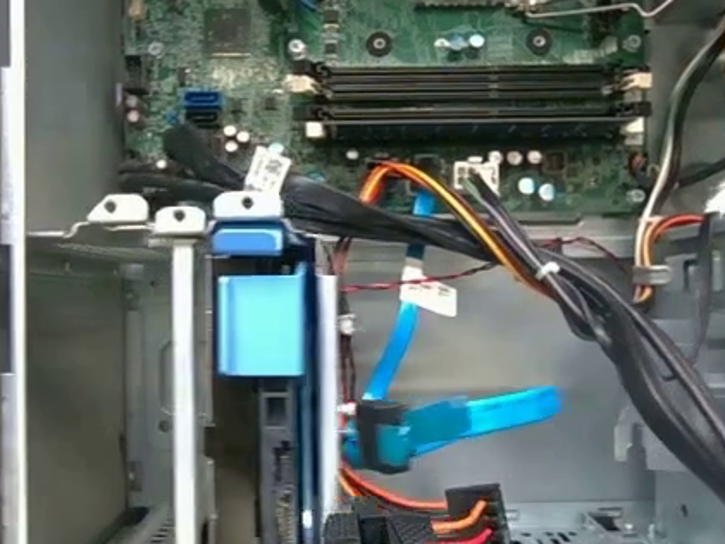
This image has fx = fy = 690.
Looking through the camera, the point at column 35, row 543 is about 20 centimeters away.
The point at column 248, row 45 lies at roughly 32 centimeters from the camera.
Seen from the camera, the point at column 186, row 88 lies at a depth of 32 centimeters.
